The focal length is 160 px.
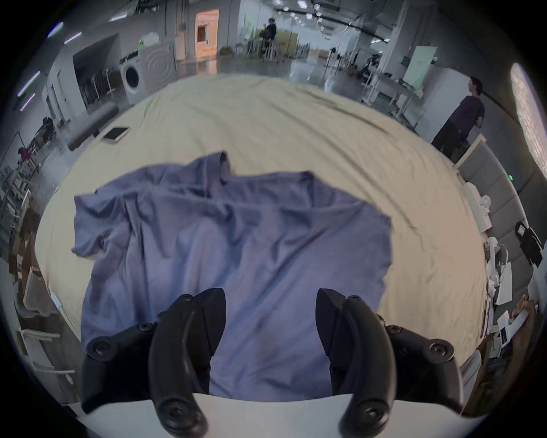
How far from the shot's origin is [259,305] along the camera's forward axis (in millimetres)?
165

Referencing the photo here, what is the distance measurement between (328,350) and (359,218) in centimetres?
21.1

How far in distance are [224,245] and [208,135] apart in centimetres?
24.5

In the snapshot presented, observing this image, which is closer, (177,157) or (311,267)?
(311,267)

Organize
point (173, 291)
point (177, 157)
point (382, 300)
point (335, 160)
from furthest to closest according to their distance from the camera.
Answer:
point (335, 160), point (177, 157), point (382, 300), point (173, 291)

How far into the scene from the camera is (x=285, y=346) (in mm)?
145

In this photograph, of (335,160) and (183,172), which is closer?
(183,172)

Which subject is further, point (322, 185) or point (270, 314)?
point (322, 185)

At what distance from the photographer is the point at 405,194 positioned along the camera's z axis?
29.7 cm

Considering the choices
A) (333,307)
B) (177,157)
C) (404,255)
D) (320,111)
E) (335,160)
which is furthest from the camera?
(320,111)

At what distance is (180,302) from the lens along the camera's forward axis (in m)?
0.069

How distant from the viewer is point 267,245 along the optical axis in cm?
19.8

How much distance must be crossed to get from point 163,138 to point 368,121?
66.6cm

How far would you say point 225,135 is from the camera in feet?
0.979

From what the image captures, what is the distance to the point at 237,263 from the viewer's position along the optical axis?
0.180 meters

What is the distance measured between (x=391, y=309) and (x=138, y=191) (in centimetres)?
42.2

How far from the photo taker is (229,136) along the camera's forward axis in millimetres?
298

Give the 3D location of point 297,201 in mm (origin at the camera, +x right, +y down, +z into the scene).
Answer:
(35, -26, 232)

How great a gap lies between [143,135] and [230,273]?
16.04 inches

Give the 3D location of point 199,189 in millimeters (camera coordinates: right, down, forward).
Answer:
(-104, -43, 211)

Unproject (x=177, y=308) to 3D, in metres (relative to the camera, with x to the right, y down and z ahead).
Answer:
(-0.048, 0.045, 0.064)

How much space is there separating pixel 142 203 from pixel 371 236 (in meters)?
0.355

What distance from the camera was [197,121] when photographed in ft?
1.053
